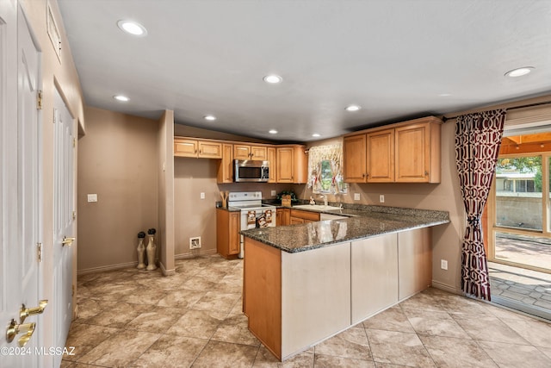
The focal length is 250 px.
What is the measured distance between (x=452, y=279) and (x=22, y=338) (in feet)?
13.0

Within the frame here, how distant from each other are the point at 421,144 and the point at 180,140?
3552 mm

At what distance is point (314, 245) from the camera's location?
1968 mm

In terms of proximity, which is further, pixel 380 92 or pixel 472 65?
pixel 380 92

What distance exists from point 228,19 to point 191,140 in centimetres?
297

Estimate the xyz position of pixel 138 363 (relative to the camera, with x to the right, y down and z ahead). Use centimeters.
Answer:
(-105, 137, 194)

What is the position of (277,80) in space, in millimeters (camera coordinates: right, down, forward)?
(20, -981, 2406)

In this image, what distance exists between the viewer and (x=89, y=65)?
2240 mm

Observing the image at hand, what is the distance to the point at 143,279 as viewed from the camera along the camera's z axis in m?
3.58

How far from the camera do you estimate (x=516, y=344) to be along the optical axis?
85.7 inches

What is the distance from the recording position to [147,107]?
3473 mm

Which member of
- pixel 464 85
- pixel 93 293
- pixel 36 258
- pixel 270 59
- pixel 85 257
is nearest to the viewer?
pixel 36 258

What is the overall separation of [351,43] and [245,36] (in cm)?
72

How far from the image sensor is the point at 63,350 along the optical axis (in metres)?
2.01

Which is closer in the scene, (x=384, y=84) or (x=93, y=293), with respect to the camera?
(x=384, y=84)

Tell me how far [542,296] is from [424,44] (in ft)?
11.0

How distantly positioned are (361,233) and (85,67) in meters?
2.93

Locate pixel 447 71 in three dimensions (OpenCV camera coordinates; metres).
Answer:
(1.44, -0.94, 2.12)

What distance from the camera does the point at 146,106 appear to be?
11.3 ft

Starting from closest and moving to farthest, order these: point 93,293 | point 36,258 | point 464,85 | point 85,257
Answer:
point 36,258 < point 464,85 < point 93,293 < point 85,257

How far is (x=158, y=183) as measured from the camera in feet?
13.5

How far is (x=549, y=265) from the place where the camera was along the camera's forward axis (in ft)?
12.0

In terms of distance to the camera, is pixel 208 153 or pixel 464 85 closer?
pixel 464 85
